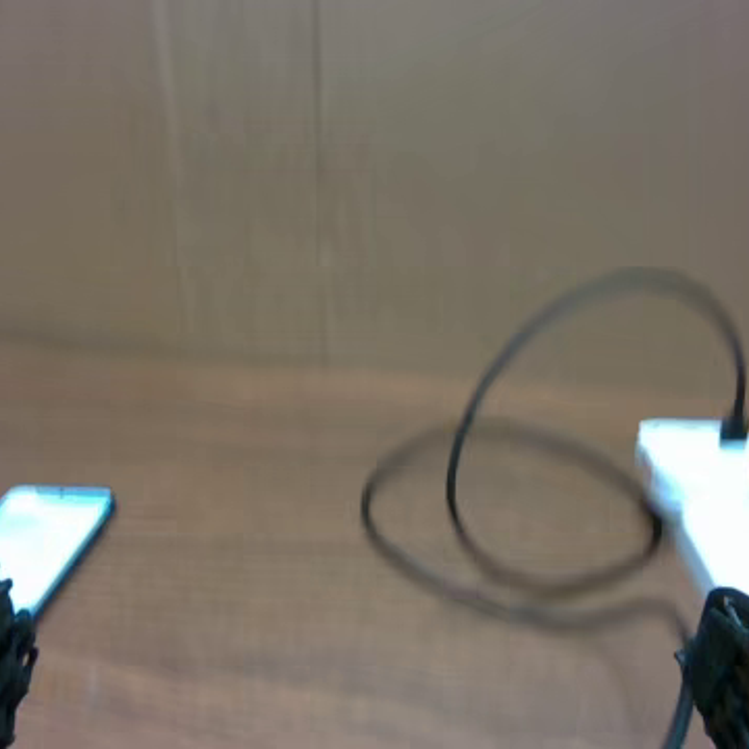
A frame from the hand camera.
Which way is the phone, left or right of the gripper jaws?
That's left.

Need depth of the phone from the camera.
It's about 16.0 inches away.

the depth at the white adapter block?
Maybe 13.9 inches.

Work out how far left or right the white adapter block is from the claw.
7.8 inches to the right, roughly.

